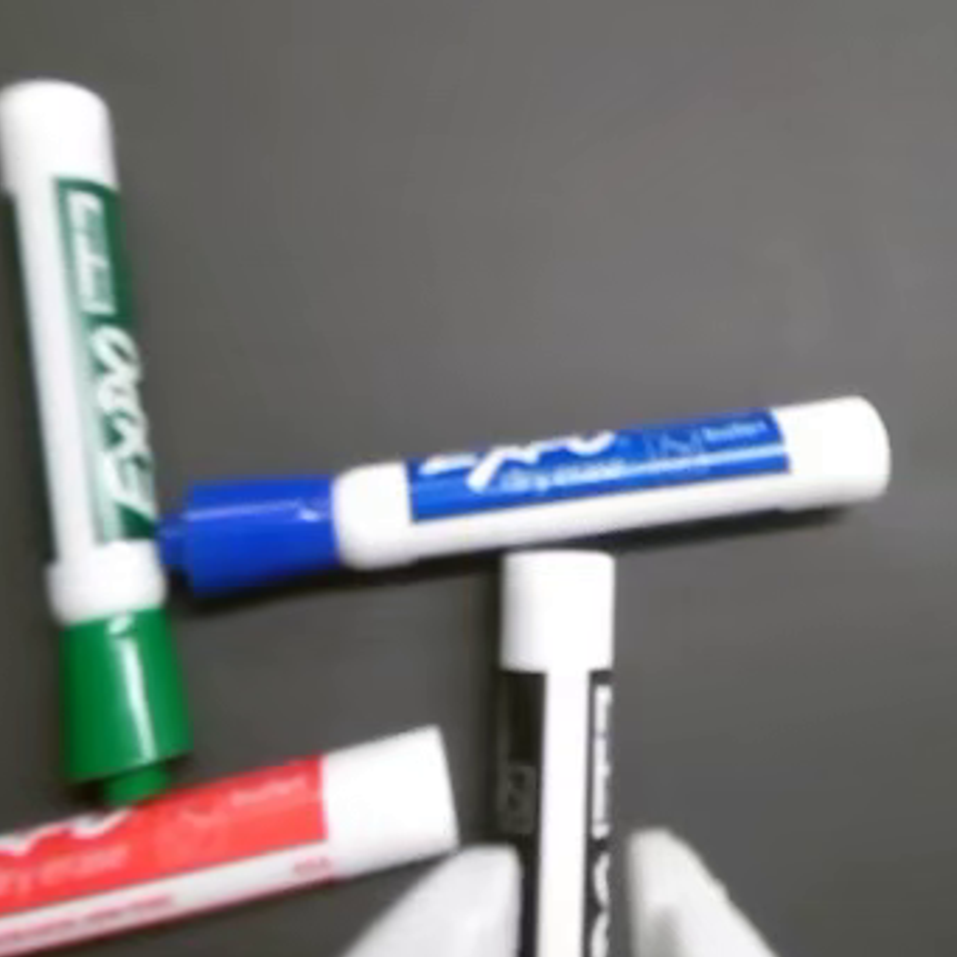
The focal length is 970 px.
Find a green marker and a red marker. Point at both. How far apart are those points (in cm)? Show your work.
Green marker: pixel (94, 419), depth: about 15.8 cm
Red marker: pixel (51, 882), depth: about 14.3 cm
Offset in the image plane: about 6.7 cm
Depth offset = 15.8 - 14.3 = 1.5 cm
Straight-line distance = sqrt(offset in the image plane^2 + depth offset^2) = sqrt(6.7^2 + 1.5^2) = 6.9 cm
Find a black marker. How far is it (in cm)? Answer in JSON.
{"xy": [554, 767], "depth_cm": 15.0}
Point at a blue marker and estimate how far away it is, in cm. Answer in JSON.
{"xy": [531, 489], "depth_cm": 15.8}
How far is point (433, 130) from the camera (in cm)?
19.4
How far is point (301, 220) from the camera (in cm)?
18.6
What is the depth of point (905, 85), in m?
0.206
